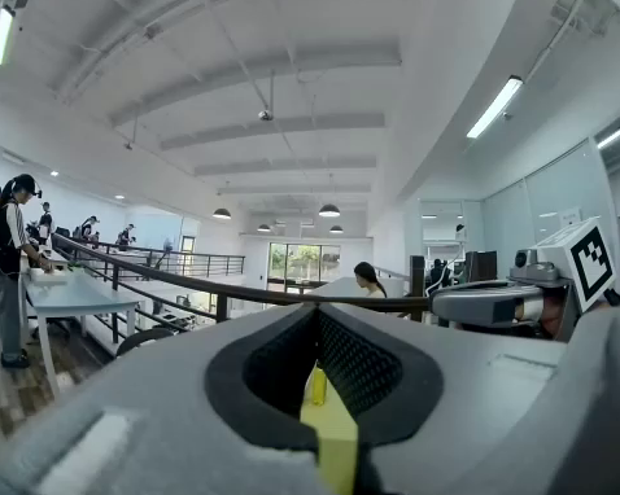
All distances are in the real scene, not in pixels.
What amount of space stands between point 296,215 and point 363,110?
196.59 inches

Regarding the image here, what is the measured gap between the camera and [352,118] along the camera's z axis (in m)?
3.146

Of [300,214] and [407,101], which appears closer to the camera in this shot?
[407,101]

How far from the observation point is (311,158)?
4854 mm

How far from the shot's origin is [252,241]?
7.675m

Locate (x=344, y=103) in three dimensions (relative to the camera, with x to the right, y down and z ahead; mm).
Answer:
(597, -2458, 2723)

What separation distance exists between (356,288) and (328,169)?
3.569 m

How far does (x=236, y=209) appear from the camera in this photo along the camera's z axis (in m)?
7.691

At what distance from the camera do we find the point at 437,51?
0.844 metres

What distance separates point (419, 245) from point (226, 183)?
6.028 m

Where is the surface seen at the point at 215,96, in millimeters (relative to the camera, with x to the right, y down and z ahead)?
(-1693, -2554, 2555)

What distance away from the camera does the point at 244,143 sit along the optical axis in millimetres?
4139

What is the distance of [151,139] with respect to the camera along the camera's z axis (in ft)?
12.000

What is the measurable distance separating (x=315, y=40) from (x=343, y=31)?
0.357 metres

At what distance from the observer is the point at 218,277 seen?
7154 mm

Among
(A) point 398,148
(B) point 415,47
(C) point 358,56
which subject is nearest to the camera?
(B) point 415,47

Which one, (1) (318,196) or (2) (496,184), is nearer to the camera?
(2) (496,184)

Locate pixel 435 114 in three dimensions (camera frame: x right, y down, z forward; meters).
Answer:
(1.067, -1.069, 1.209)

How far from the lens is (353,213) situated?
7271 millimetres

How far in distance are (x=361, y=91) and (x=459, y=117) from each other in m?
2.145

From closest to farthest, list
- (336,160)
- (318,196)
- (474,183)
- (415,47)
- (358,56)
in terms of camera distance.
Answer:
(415,47)
(358,56)
(474,183)
(336,160)
(318,196)

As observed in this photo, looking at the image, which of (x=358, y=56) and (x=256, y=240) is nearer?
(x=358, y=56)

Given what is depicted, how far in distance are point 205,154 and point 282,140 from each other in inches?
95.51
